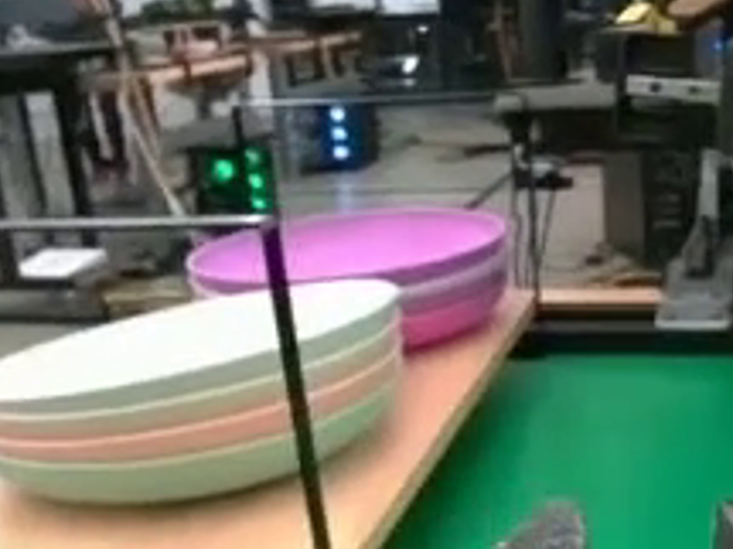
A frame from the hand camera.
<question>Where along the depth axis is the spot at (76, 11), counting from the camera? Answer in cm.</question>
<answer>About 410.7 centimetres.</answer>
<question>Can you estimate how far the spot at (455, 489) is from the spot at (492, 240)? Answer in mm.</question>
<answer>About 158 millimetres.</answer>
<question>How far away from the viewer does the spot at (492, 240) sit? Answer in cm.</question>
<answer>About 64.5 centimetres.</answer>
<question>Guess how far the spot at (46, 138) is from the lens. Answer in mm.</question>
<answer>About 4277 millimetres.</answer>
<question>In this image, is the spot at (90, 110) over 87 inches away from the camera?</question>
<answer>Yes.</answer>
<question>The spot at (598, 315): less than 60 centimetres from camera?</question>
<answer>No.</answer>
